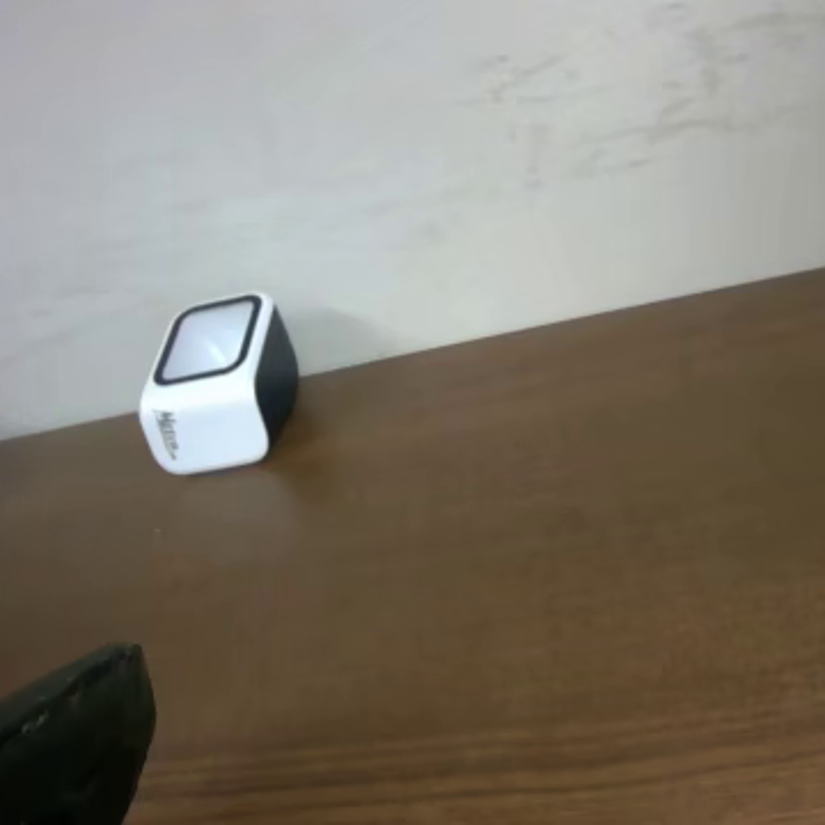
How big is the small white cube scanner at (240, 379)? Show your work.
Physical span ≈ 11.5 cm
Opposite edges: (143, 399), (296, 369)
Apparent span = √((296 − 143)² + (399 − 369)²) = 156 px
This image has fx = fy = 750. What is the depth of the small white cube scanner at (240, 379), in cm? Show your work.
Depth = focal length × physical span / apparent span = 750 × 11.5 / 156 = 55.3 cm
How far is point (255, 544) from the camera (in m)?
0.445
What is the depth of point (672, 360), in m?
0.520
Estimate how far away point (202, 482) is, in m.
0.527
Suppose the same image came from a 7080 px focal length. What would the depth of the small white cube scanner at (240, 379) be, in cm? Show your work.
Depth = focal length × physical span / apparent span = 7080 × 11.5 / 156 = 521.9 cm
